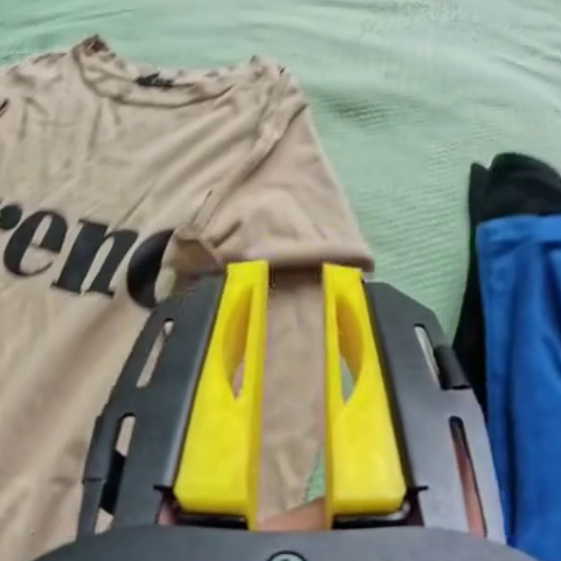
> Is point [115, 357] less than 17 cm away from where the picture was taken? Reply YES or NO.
NO.
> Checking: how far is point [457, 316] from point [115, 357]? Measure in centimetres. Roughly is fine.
About 28 cm.
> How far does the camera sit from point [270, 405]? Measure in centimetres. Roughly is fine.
About 27 cm.
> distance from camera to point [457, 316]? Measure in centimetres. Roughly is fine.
About 30 cm.
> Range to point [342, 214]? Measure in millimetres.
About 342 mm.
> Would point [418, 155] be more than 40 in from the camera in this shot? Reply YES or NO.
NO.
